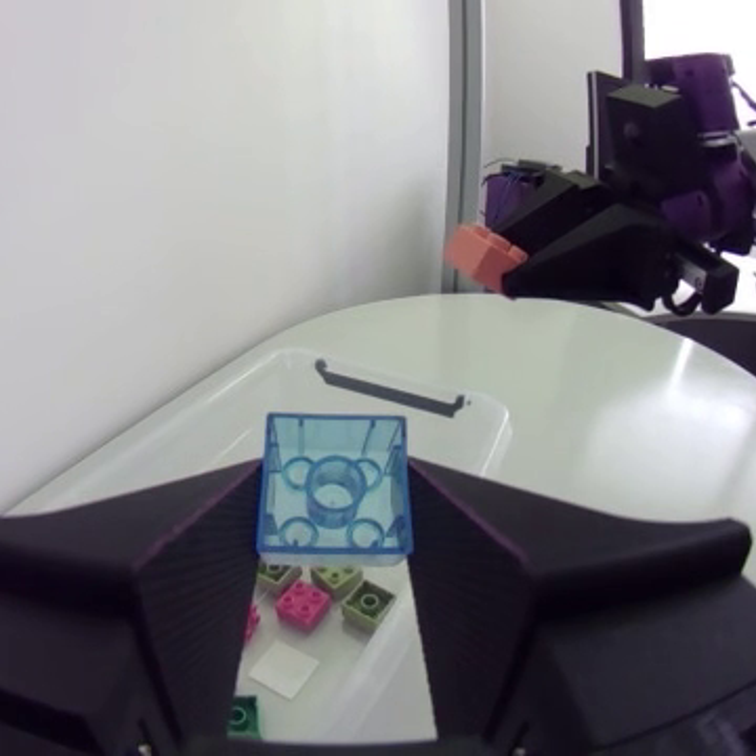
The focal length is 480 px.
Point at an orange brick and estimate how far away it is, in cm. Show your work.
Pixel: (477, 255)
Endpoints: (452, 236), (507, 272)
Size in the image = √((507 − 452)² + (272 − 236)²) = 66 px
Actual size ≈ 3.1 cm
Distance = focal length × actual size / size in the image = 480 × 3.1 / 66 = 22.5 cm
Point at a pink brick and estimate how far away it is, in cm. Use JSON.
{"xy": [305, 605], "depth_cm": 32.5}
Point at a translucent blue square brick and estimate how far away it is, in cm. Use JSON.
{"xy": [334, 490], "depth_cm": 9.3}
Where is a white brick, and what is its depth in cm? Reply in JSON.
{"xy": [282, 666], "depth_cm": 29.6}
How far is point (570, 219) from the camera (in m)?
0.244
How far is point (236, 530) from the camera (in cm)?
7.5
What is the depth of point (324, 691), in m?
0.276
